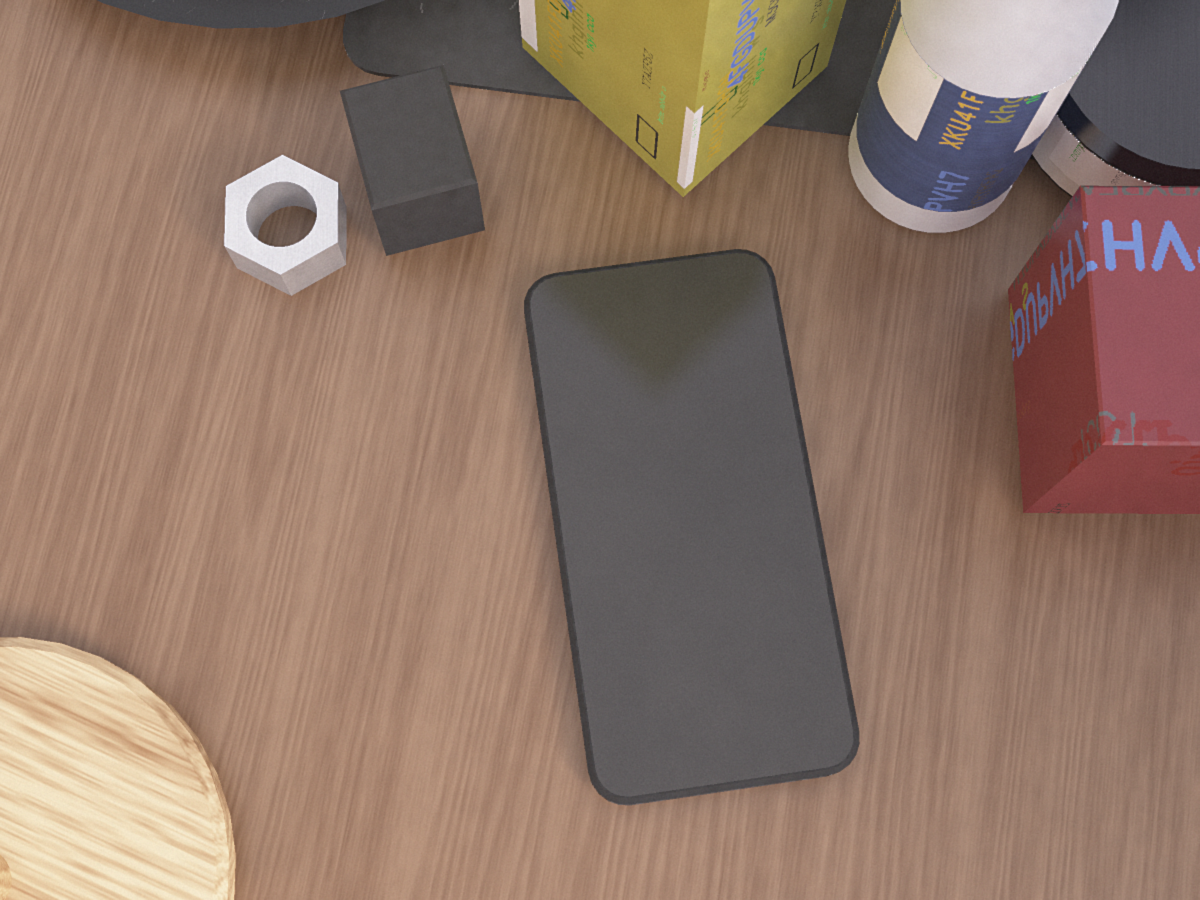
Query: Is the block near [414, 159] or the phone the larger object?
Result: phone
Query: How wide do my fingers need to spread to hold the phone (centimetres)? Just the number.
Result: 7.3
Query: Could you tell me the width of the block near [414, 159] (centimetres)? Just the number.
Result: 3.0
Query: open gripper how much for the nut (centimetres)? Just the number.
Result: 3.6
Query: Depth estimate for the nut, please. I need it in centimetres. Just the number.
Result: 46.2
